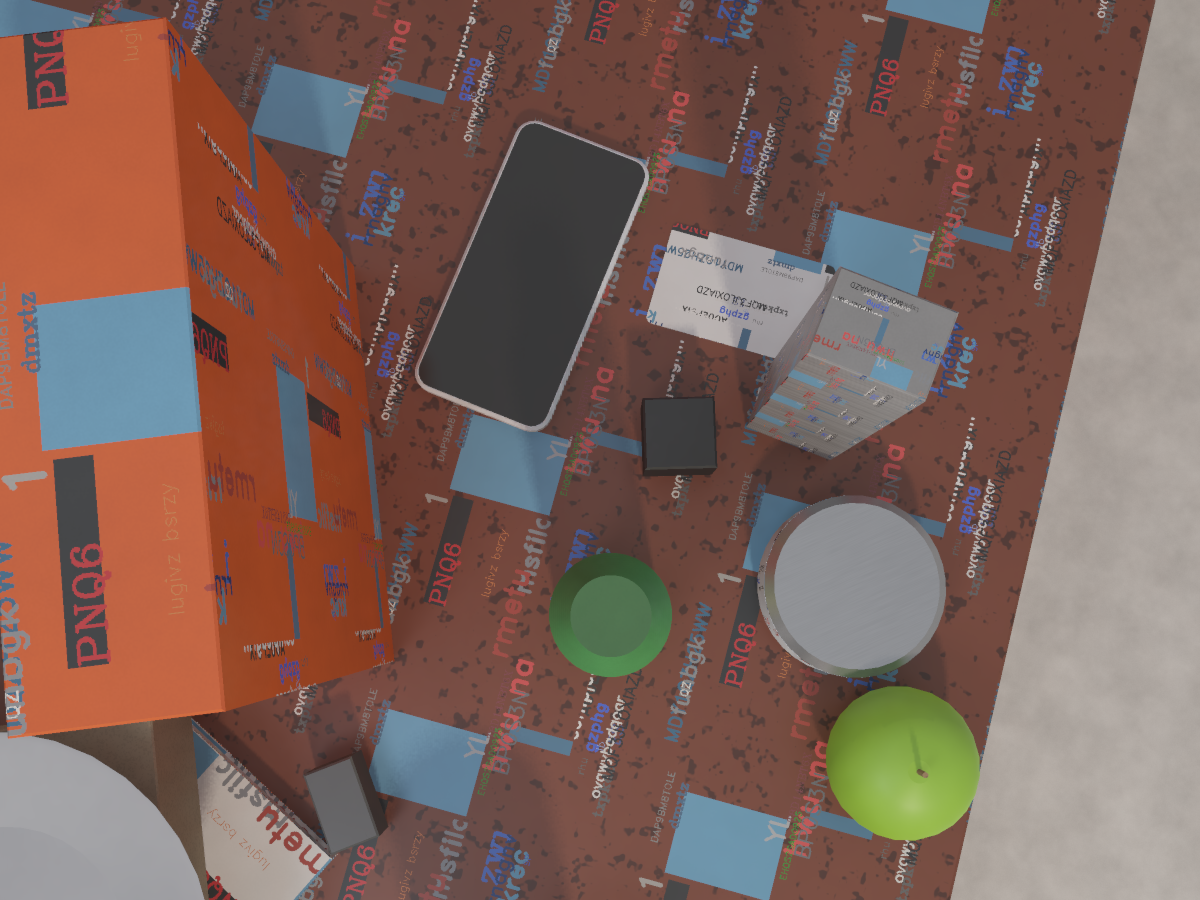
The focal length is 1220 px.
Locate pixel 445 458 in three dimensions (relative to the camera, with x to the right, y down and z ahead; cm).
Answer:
(-7.7, 0.4, 61.0)

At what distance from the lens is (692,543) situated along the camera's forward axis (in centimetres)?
60.5

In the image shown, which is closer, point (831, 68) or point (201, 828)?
point (201, 828)

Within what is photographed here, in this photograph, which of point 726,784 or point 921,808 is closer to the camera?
point 921,808

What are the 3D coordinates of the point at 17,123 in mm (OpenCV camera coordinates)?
(-168, -94, 351)

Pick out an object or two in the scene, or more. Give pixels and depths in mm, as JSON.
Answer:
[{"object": "block", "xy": [346, 802], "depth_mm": 565}, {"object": "box", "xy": [170, 400], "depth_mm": 341}]

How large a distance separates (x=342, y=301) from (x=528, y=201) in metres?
0.110

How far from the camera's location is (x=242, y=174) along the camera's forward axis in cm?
42.1

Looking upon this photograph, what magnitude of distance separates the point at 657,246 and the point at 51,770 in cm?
37.0

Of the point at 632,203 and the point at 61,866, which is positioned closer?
the point at 61,866

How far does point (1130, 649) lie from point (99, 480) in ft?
4.067

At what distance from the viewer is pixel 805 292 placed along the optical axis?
61.9cm

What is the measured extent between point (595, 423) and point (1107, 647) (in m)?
0.935

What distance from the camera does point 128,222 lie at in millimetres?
347

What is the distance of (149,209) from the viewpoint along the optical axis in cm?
34.8

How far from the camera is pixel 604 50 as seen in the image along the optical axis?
0.636 meters

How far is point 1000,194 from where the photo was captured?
0.626 meters

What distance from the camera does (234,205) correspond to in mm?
405
